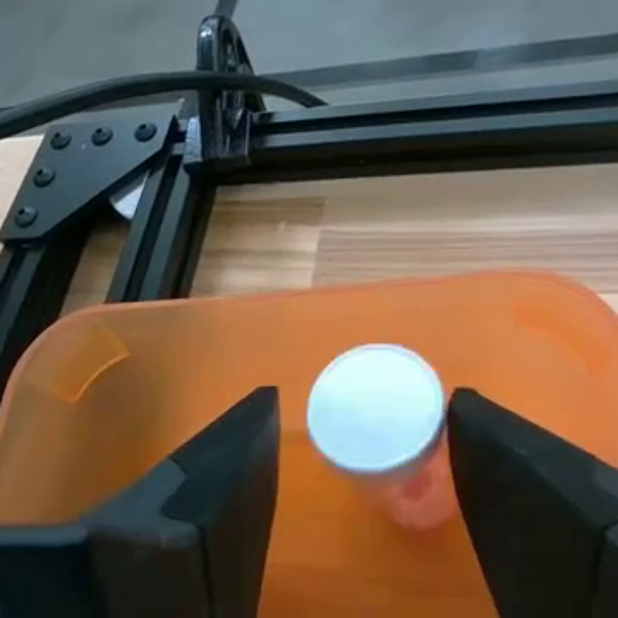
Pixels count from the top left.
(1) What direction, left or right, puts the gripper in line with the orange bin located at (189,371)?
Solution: left
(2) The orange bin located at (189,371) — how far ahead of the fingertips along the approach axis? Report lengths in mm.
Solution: 34
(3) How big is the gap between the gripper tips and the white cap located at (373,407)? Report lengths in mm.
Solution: 8
